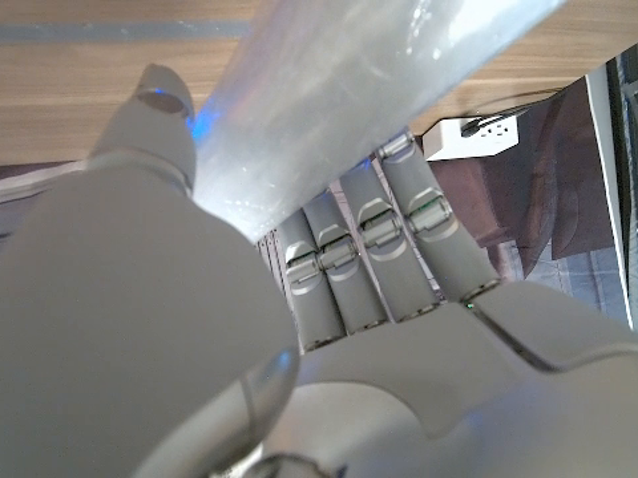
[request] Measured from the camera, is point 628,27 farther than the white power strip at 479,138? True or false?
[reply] false
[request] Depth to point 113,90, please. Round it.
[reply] 32 cm
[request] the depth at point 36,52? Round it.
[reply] 26 cm
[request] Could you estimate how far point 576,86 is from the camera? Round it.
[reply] 56 cm
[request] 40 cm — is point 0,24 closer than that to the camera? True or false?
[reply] true
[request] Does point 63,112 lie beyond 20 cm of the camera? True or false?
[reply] true
